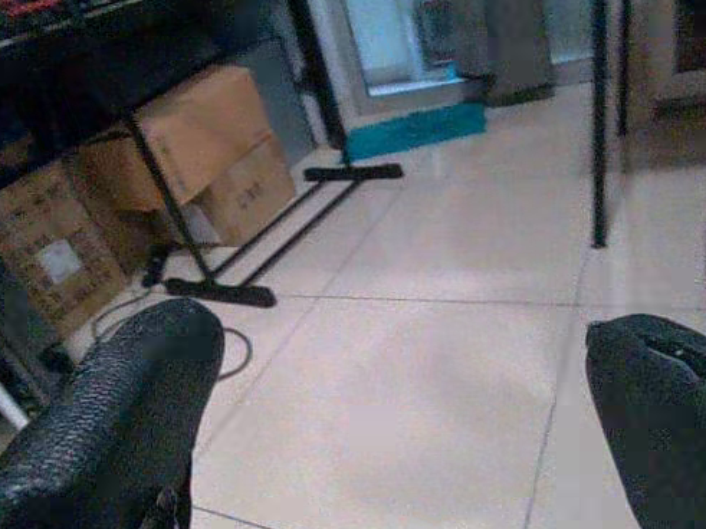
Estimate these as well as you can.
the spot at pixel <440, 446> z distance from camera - 0.859 meters
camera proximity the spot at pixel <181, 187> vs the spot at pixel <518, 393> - the spot at pixel <518, 393>
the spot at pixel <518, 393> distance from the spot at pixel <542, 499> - 0.184 meters
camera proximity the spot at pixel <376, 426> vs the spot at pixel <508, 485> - the spot at pixel <508, 485>
